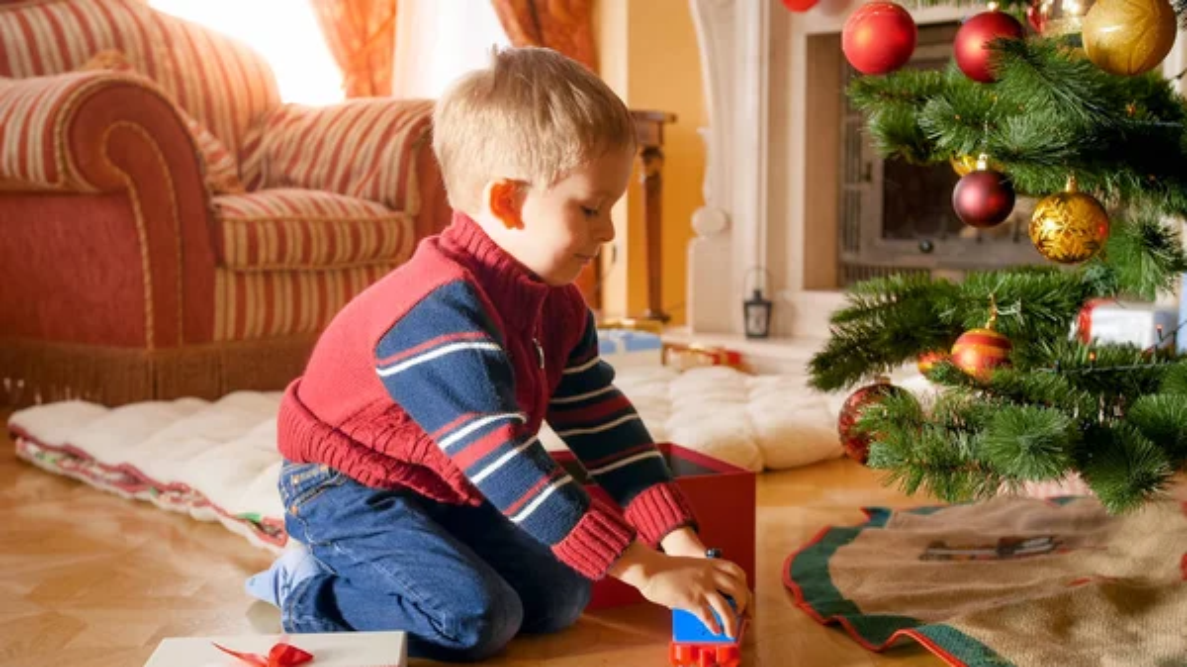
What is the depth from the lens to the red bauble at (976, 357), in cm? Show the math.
Edges: (950, 351), (1010, 350)
Real size parallel to the image plane ≈ 6.7 cm
Size in the image = √((1010 − 950)² + (351 − 350)²) = 60 px
Focal length ≈ 1220 px
Distance = focal length × real size ÷ size in the image = 1220 × 6.7 ÷ 60 = 136.2 cm
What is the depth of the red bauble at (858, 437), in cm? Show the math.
Edges: (883, 378), (848, 456)
Real size parallel to the image plane ≈ 10.1 cm
Size in the image = √((883 − 848)² + (456 − 378)²) = 85 px
Distance = focal length × real size ÷ size in the image = 1220 × 10.1 ÷ 85 = 145.0 cm
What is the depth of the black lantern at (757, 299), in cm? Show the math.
Edges: (757, 265), (757, 339)
Real size parallel to the image plane ≈ 20.2 cm
Size in the image = 339 − 265 = 74 px
Distance = focal length × real size ÷ size in the image = 1220 × 20.2 ÷ 74 = 333.0 cm
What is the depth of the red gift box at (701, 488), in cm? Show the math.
Edges: (569, 471), (754, 473)
Real size parallel to the image plane ≈ 21.8 cm
Size in the image = √((754 − 569)² + (473 − 471)²) = 185 px
Distance = focal length × real size ÷ size in the image = 1220 × 21.8 ÷ 185 = 143.8 cm
